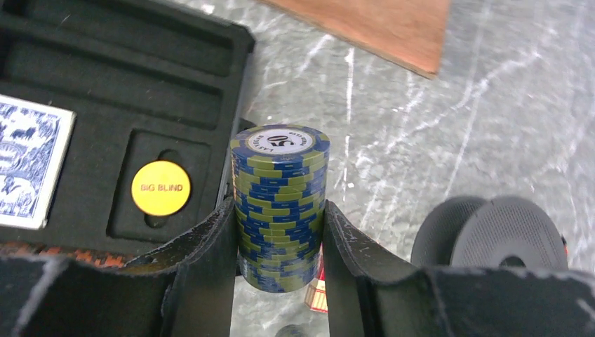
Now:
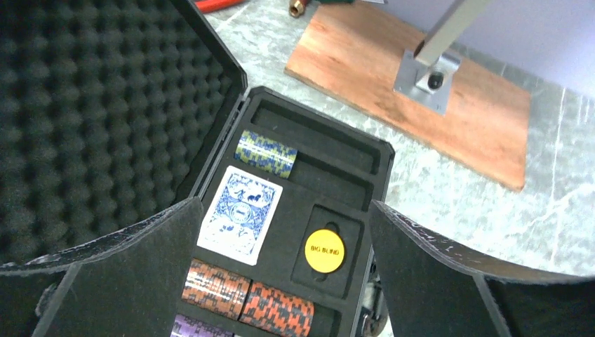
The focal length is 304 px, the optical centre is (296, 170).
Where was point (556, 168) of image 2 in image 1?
[479, 43]
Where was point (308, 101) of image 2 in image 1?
out of view
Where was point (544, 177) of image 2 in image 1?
[464, 56]
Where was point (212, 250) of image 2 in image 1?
out of view
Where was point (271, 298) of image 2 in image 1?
hidden
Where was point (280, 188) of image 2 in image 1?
[69, 114]
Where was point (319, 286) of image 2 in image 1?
[156, 234]
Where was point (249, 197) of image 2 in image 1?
[15, 134]
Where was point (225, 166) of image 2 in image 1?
out of view
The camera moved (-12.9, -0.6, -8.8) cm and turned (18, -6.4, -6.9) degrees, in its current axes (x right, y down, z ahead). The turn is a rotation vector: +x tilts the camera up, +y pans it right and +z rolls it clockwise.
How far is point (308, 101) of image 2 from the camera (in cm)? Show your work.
In image 1: out of view, so can't triangulate
Depth by eye ≈ 46.4 cm
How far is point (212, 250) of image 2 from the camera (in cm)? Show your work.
In image 1: out of view, so can't triangulate
Depth by eye ≈ 30.4 cm
